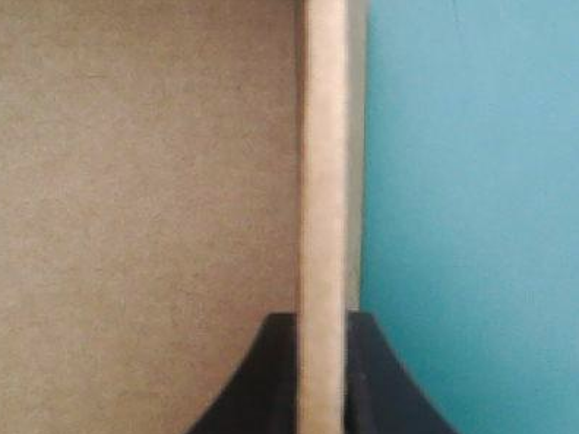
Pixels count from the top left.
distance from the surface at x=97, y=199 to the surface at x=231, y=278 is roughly 0.04 m
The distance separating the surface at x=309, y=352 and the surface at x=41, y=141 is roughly 0.11 m.
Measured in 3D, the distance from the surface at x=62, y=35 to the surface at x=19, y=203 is 0.04 m.
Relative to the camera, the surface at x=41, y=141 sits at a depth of 0.17 m.
